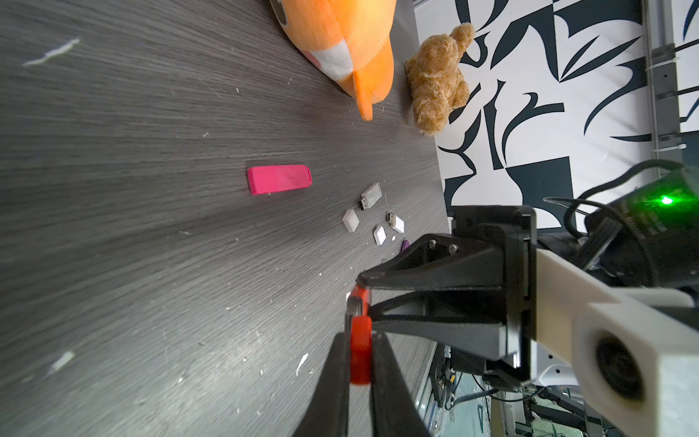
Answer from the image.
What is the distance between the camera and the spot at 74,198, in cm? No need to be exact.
10 cm

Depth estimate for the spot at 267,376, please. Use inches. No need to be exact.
7 in

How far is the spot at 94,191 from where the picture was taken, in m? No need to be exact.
0.11 m

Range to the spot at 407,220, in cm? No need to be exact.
43 cm

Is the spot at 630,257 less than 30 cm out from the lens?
yes

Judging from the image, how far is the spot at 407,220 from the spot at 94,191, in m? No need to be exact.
0.38 m

